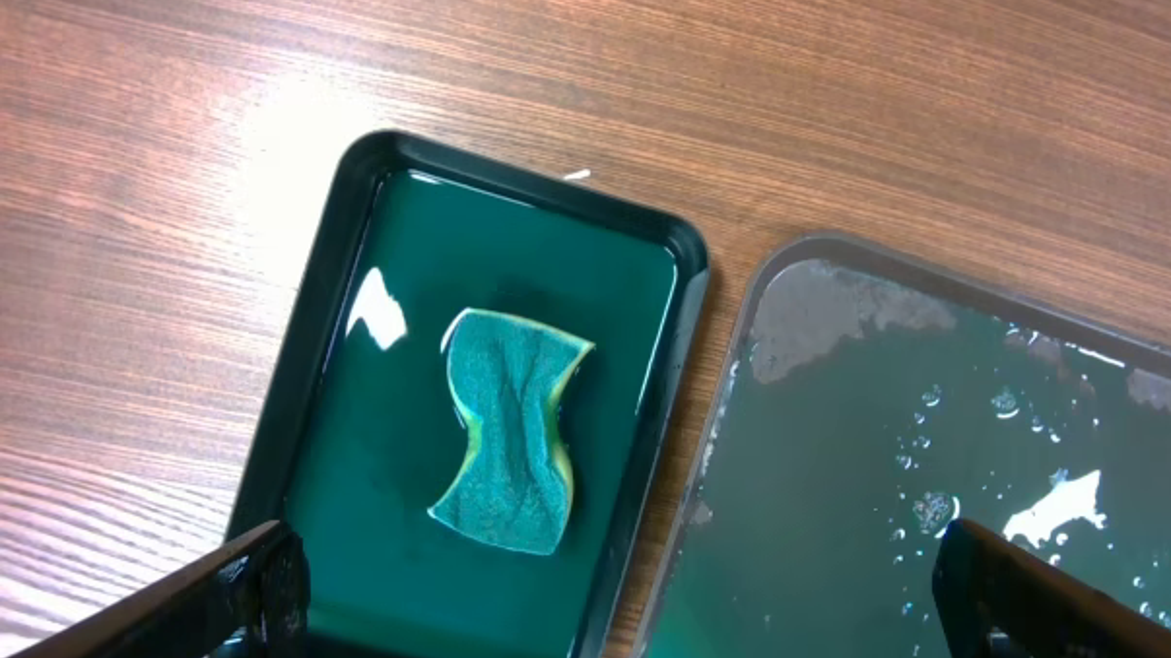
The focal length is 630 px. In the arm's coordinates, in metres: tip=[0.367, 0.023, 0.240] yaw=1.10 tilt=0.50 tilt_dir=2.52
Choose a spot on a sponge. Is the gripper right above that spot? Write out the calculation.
Sponge: at (507, 501)
Spot straight below the gripper: (586, 410)
Error right in the picture ~ -0.039 m
Error up in the picture ~ -0.042 m
Picture right, in the arm's axes = (cos(yaw), sin(yaw)) = (cos(1.10), sin(1.10)) = (0.454, 0.891)
Picture up, in the arm's axes = (-sin(yaw), cos(yaw)) = (-0.891, 0.454)
Move = error right * picture right + error up * picture up = -0.039 * (0.454, 0.891) + (-0.042) * (-0.891, 0.454) = (0.020, -0.054) m
Target = tip + move = (0.367, 0.023) + (0.020, -0.054) = (0.387, -0.031) m
Length of the move = sqrt(0.020**2 + (-0.054)**2) = 0.058 m
Lined up (within 0.02 m)? 0.058 >= 0.02, so no
